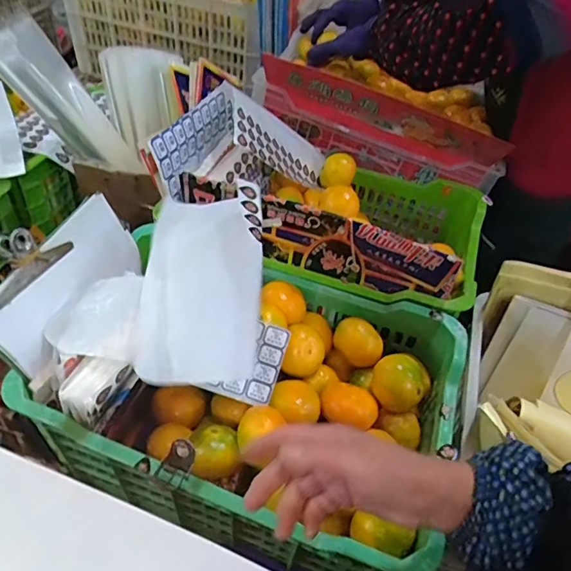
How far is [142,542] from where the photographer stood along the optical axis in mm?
363

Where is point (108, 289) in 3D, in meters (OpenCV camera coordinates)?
(-0.199, 0.005, 0.544)

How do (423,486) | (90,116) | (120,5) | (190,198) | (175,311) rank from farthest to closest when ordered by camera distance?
(120,5) → (90,116) → (190,198) → (175,311) → (423,486)

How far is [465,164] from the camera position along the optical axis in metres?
0.98

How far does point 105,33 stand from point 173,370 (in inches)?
54.98

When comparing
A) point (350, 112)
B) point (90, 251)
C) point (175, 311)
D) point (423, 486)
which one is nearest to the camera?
point (423, 486)

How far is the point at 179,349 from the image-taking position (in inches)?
19.36

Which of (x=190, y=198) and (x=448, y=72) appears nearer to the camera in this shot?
(x=190, y=198)

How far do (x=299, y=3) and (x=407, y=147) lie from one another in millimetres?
625

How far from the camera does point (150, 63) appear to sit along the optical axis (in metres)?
0.79

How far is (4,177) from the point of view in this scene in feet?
2.43

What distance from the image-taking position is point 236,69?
146.2 centimetres

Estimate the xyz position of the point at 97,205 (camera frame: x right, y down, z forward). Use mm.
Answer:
(-240, -102, 618)

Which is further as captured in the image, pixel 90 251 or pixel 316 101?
pixel 316 101

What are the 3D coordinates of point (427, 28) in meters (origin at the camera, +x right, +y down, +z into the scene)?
(0.240, -0.435, 0.822)

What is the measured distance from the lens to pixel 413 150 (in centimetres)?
100.7

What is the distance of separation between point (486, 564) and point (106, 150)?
0.75 metres

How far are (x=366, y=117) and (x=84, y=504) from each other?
0.85 meters

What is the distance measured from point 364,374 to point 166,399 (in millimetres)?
256

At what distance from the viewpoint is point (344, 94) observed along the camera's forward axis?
3.069ft

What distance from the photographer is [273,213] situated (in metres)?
0.65

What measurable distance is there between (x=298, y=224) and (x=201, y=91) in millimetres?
295

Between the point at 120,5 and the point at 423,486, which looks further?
the point at 120,5
